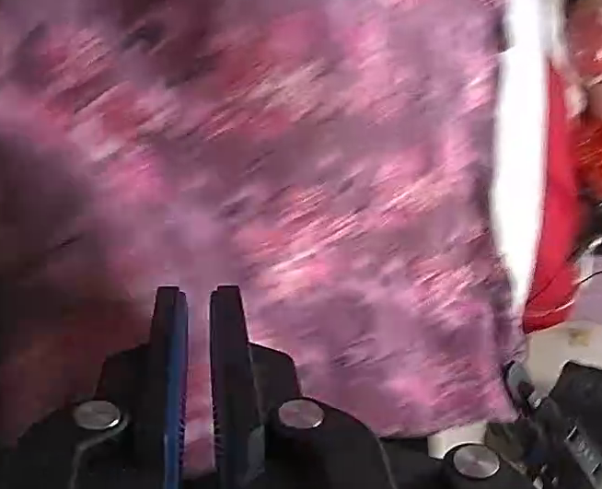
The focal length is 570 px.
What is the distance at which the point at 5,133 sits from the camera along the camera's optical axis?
0.140 m

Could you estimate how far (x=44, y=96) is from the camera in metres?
0.148

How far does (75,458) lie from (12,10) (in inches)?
4.70

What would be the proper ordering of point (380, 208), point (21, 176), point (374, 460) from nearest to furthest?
point (374, 460), point (21, 176), point (380, 208)

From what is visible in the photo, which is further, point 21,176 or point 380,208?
point 380,208

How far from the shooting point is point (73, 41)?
0.150m

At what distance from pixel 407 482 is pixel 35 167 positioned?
0.423ft

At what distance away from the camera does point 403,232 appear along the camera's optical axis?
329mm

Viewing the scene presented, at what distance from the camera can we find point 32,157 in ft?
0.483

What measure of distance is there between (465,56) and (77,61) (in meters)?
0.296

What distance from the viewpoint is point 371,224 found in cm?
30.1

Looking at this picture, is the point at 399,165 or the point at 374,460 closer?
the point at 374,460

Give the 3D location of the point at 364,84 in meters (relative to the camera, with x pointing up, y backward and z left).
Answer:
(0.076, -0.264, -0.032)

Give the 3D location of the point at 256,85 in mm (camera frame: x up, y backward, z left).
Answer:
(60, -207, 16)

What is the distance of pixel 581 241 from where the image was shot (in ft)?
3.877

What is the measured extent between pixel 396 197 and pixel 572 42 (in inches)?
35.92

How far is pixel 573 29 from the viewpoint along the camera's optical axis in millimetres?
992

